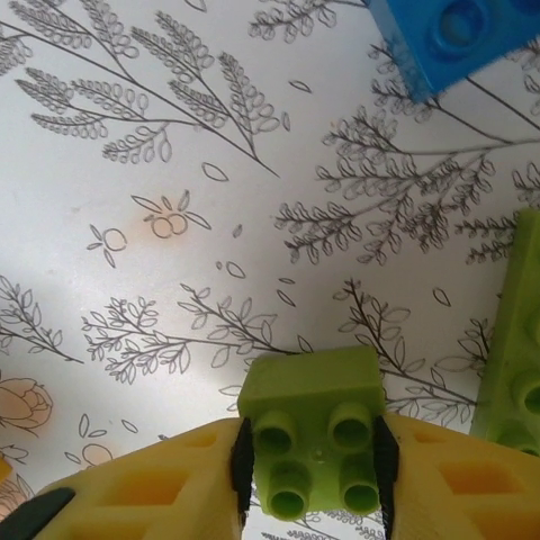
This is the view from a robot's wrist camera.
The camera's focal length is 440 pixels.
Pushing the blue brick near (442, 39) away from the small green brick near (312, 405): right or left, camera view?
right
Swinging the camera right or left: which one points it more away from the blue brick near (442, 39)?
left
